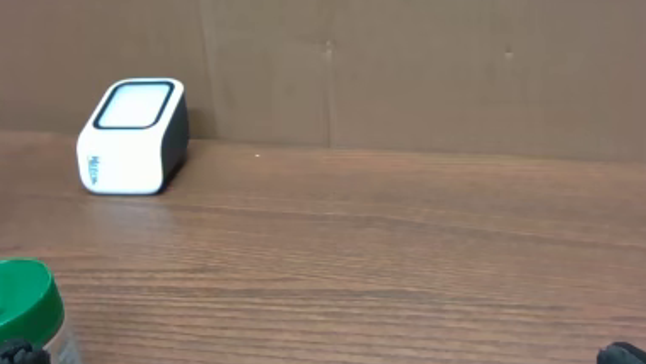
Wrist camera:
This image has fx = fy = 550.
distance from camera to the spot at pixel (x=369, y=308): 39.0 centimetres
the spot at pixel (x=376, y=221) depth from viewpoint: 49.4 centimetres
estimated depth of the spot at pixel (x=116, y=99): 59.6 centimetres
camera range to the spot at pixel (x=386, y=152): 62.9 centimetres
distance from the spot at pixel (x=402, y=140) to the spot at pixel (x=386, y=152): 2.2 centimetres
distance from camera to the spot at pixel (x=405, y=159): 61.2 centimetres
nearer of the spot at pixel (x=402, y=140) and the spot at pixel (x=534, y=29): The spot at pixel (x=534, y=29)
